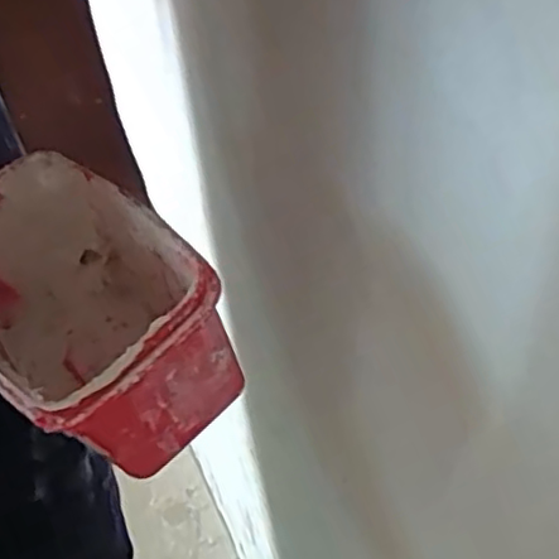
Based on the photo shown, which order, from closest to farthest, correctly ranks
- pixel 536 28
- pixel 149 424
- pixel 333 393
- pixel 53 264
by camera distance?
pixel 536 28 < pixel 149 424 < pixel 53 264 < pixel 333 393

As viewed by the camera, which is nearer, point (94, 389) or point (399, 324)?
point (94, 389)

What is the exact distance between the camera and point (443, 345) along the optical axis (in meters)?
0.322

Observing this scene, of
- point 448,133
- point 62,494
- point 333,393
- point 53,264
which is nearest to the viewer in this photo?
point 448,133

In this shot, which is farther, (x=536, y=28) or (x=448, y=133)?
(x=448, y=133)

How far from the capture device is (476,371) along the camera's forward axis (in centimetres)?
29.9

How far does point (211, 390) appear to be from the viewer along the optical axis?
1.188 feet

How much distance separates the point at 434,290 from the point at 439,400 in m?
0.055

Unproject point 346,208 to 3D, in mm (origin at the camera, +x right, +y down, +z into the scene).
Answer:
(35, -34, 390)

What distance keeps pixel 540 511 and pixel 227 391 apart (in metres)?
0.162

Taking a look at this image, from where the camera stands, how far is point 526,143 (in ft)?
0.766

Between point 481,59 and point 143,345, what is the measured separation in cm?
16.5

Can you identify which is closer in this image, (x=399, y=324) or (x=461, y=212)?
(x=461, y=212)

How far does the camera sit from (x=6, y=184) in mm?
408

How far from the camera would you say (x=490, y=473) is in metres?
0.307

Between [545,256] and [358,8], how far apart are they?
0.138m

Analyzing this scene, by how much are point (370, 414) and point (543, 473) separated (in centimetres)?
16.9

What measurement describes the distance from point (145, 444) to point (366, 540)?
8.99 inches

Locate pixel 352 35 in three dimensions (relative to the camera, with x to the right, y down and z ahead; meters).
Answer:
(0.032, -0.101, 0.332)

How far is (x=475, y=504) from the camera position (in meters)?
0.326

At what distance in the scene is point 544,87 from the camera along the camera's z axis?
22.0cm

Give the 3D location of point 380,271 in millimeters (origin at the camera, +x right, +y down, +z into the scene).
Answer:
(50, -2, 368)

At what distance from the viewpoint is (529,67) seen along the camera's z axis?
223 mm
